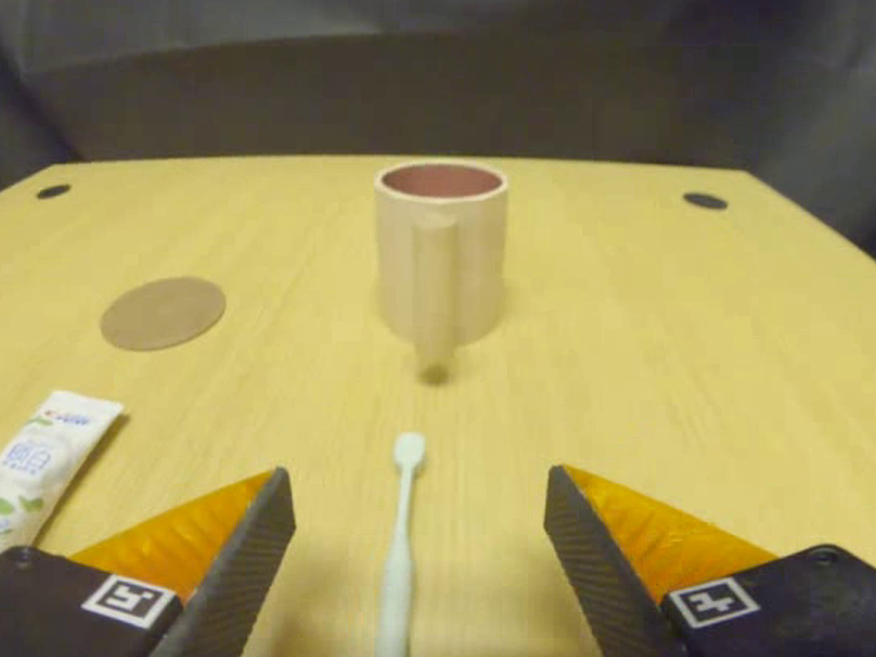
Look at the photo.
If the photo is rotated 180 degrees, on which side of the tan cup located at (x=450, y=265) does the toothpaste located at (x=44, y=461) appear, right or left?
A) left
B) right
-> B
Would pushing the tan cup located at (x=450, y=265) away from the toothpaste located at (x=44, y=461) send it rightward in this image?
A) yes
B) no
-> A
